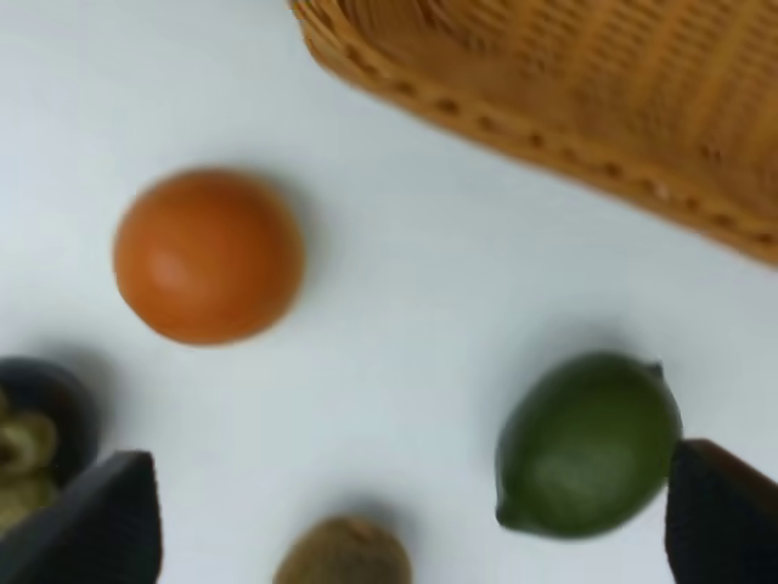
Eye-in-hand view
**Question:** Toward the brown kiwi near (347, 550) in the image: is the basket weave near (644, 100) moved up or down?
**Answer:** Down

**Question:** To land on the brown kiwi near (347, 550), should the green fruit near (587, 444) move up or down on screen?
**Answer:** Down

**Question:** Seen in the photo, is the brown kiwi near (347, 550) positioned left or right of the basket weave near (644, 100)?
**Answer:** Left

